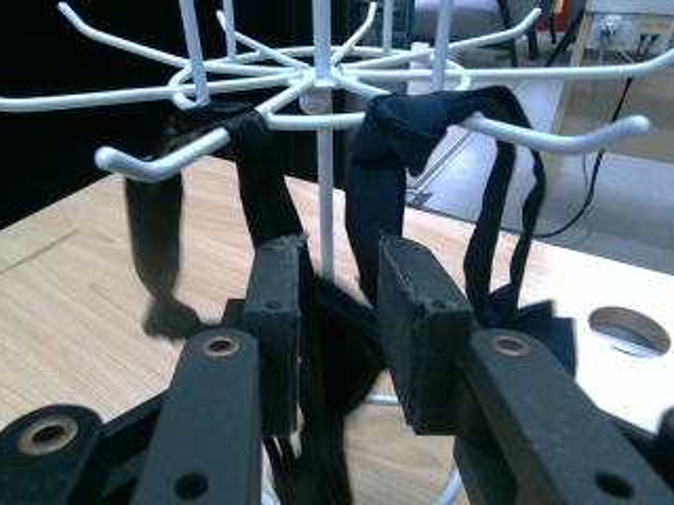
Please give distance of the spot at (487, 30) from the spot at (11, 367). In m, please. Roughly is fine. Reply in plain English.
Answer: Close to 2.93 m.
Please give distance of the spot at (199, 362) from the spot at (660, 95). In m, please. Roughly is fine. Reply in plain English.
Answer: Close to 1.44 m.
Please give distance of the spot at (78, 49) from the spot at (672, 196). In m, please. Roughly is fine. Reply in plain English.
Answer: Close to 1.95 m.
